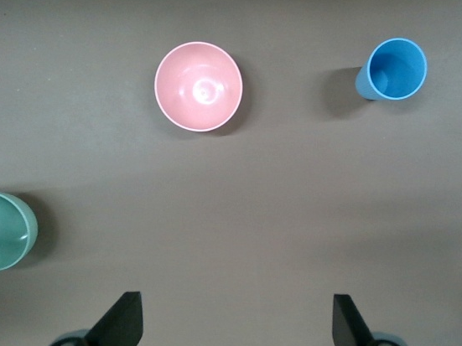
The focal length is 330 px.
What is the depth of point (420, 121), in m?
0.556
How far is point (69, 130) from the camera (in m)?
0.558
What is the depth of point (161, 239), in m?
0.582
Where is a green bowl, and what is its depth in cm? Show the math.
Pixel: (14, 227)
Edge pixels: (14, 196), (14, 264)
Size in pixels = 264 - 196 = 68 px
Physical size: about 11.8 cm
Depth = focal length * physical size / size in pixels = 330 * 11.8 / 68 = 57.3 cm
